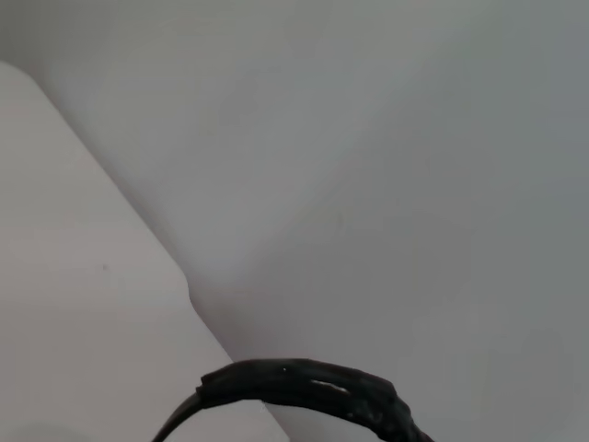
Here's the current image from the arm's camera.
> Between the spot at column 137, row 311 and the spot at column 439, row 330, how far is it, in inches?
About 9.8 in
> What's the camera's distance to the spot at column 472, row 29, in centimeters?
About 46.4 cm
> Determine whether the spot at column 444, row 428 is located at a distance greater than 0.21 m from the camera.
Yep
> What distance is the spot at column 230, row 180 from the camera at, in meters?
About 0.574 m
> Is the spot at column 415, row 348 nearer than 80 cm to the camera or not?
Yep
